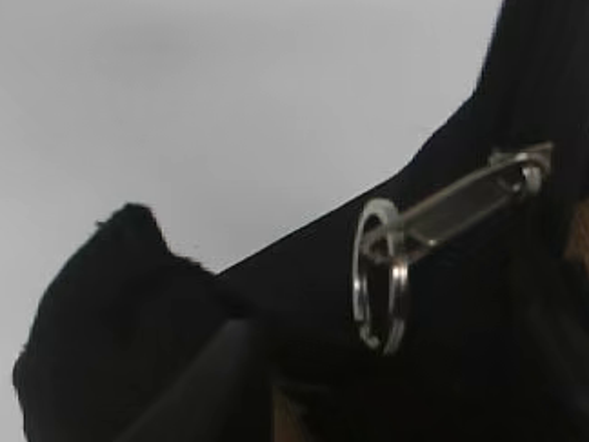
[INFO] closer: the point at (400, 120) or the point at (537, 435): point at (537, 435)
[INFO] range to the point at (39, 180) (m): 0.355
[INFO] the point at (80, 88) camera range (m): 0.371
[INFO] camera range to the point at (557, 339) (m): 0.107
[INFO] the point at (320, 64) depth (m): 0.388
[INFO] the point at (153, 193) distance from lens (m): 0.359
